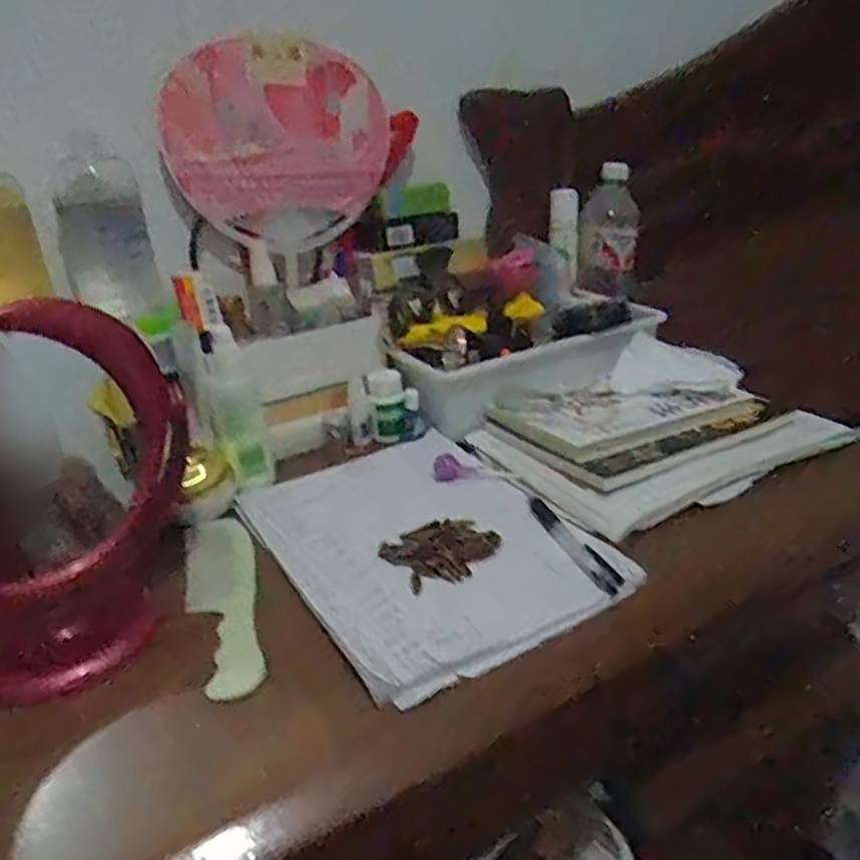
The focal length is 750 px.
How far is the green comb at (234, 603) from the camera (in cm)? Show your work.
Opposite edges: (214, 520), (232, 701)
Physical size ≈ 13.3 cm
Size in the image = √((232 − 214)² + (701 − 520)²) = 182 px
Depth = focal length × physical size / size in the image = 750 × 13.3 / 182 = 54.8 cm
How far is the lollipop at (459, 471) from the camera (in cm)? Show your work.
Opposite edges: (433, 479), (514, 479)
Physical size ≈ 7.2 cm
Size in the image = 514 − 433 = 81 px
Depth = focal length × physical size / size in the image = 750 × 7.2 / 81 = 66.7 cm
